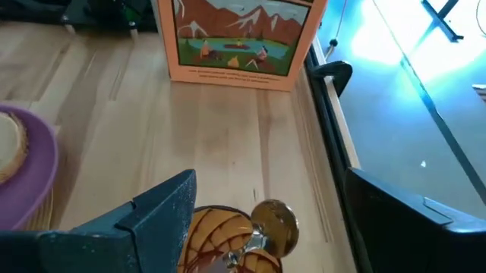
1. How far in the gripper's pointing direction does the small metal spoon at pixel <274, 222> lie beyond the fingertips?
Around 21 millimeters to go.
2. Relative to my fingertips, how far to the side is the small metal spoon at pixel <274, 222>?
Around 5 millimeters to the right.
3. quick one: wrist camera frame, up or down for the fingers to point at the small metal spoon at pixel <274, 222>
Looks like down.
